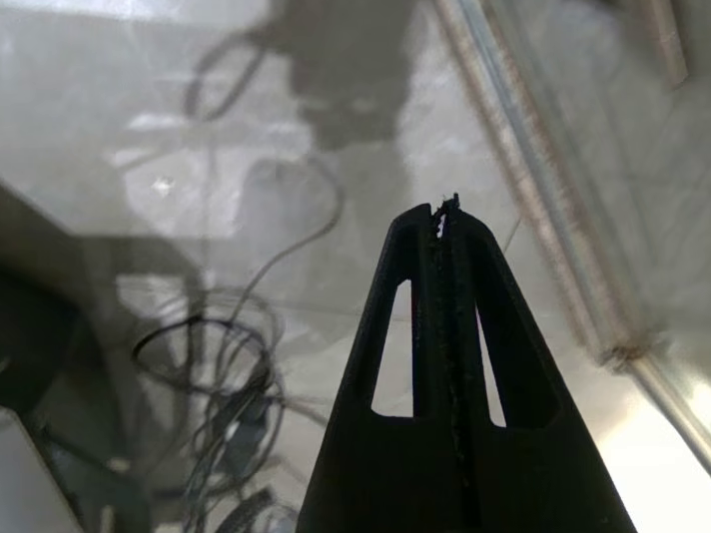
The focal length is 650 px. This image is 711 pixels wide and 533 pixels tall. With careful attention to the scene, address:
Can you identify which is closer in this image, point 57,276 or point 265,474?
point 57,276

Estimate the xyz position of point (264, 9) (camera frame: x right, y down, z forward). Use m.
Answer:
(-0.073, -0.208, 0.520)

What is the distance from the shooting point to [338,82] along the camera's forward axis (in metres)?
0.565

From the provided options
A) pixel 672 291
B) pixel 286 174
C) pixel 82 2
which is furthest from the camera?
pixel 672 291

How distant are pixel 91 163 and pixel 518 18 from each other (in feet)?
1.239

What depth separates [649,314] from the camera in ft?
2.541

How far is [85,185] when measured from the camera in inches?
22.30

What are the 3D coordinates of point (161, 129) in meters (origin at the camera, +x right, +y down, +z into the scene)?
(-0.165, -0.117, 0.554)

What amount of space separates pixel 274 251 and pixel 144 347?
6.74 inches

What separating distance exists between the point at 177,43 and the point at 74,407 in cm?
31.6

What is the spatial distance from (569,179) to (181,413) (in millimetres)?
484

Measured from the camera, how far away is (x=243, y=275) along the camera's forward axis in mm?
651

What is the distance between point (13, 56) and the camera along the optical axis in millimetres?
500

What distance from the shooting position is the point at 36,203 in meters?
0.566

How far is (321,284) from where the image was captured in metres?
0.677

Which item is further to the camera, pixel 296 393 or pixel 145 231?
pixel 296 393

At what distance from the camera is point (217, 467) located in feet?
2.572

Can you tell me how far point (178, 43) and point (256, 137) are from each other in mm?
101

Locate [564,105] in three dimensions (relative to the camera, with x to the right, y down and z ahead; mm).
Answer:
(189, -146, 577)

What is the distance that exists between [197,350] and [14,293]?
18.9 centimetres

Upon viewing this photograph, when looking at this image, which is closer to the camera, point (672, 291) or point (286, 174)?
point (286, 174)

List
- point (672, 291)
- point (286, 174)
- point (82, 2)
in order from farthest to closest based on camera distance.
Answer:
point (672, 291), point (286, 174), point (82, 2)

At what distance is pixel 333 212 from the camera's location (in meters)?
0.633
